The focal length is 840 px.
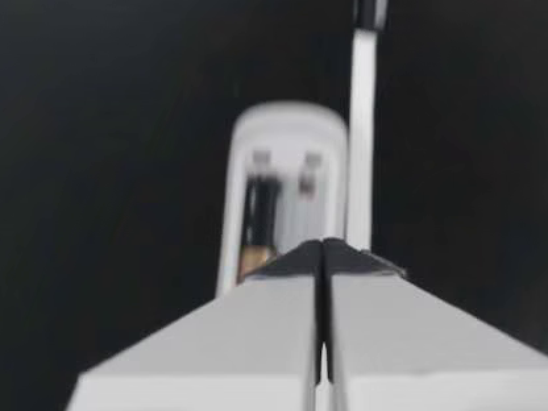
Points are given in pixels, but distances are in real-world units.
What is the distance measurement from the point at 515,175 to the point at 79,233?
0.567ft

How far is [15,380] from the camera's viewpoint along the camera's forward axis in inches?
12.03

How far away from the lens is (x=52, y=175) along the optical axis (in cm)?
34.3

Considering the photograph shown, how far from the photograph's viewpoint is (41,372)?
11.99 inches

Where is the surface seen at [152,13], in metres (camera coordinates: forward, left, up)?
(0.377, 0.054, 0.085)

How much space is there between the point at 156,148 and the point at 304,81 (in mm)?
68

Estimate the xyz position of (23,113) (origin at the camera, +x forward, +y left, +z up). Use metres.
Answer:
(0.357, 0.104, 0.038)

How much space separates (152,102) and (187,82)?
0.02 metres

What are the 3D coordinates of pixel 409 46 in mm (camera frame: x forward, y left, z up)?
(365, -59, 69)

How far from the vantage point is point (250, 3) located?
0.38 meters

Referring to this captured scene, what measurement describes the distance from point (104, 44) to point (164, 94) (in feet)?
0.12

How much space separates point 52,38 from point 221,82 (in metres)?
0.08

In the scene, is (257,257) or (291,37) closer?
(257,257)

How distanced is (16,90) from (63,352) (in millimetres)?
120

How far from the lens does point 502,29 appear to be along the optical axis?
36.5 centimetres

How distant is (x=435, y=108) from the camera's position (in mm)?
350

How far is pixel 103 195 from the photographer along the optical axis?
33.7 cm

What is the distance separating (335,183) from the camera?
1.031ft

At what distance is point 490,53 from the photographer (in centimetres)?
36.0
